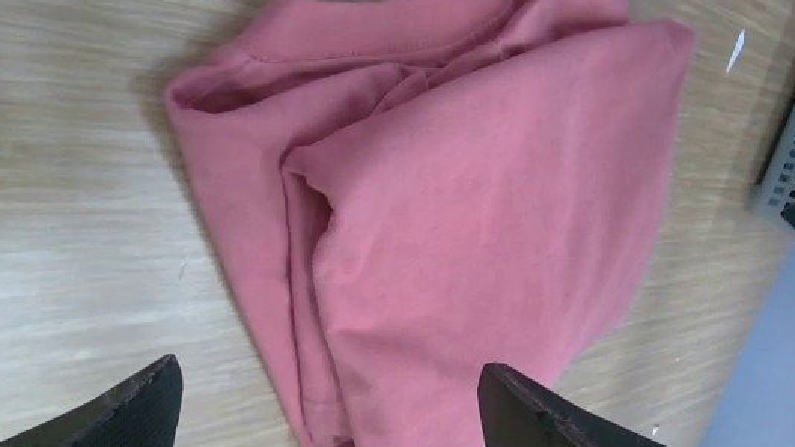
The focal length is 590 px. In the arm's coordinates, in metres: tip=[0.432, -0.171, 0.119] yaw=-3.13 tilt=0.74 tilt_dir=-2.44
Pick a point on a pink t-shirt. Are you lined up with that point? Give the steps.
Pink t-shirt: pixel (428, 172)
Where the gripper would land if lowered vertically: (178, 249)
Offset right in the picture ≈ 0.093 m
Offset up in the picture ≈ 0.025 m
Picture right, in the arm's axes = (cos(yaw), sin(yaw)) = (cos(-3.13), sin(-3.13)) = (-1.000, -0.012)
Picture up, in the arm's axes = (-sin(yaw), cos(yaw)) = (0.012, -1.000)
Move = offset right × picture right + offset up × picture up = 0.093 × (-1.000, -0.012) + 0.025 × (0.012, -1.000) = (-0.093, -0.026) m
New position = tip + move = (0.432, -0.171) + (-0.093, -0.026) = (0.339, -0.197) m
Distance to move = √((-0.093)² + (-0.026)²) = 0.097 m
Lined up (within 0.02 m)? 0.097 ≥ 0.02, so no
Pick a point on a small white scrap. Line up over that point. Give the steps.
Small white scrap: pixel (740, 44)
Where the gripper would land if lowered vertically: (178, 249)
Offset right in the picture ≈ 0.415 m
Offset up in the picture ≈ 0.069 m
Picture right, in the arm's axes = (cos(yaw), sin(yaw)) = (cos(-3.13), sin(-3.13)) = (-1.000, -0.012)
Picture up, in the arm's axes = (-sin(yaw), cos(yaw)) = (0.012, -1.000)
Move = offset right × picture right + offset up × picture up = 0.415 × (-1.000, -0.012) + 0.069 × (0.012, -1.000) = (-0.414, -0.074) m
New position = tip + move = (0.432, -0.171) + (-0.414, -0.074) = (0.018, -0.245) m
Distance to move = √((-0.414)² + (-0.074)²) = 0.421 m
Already lined up (within 0.02 m)? 0.421 ≥ 0.02, so no
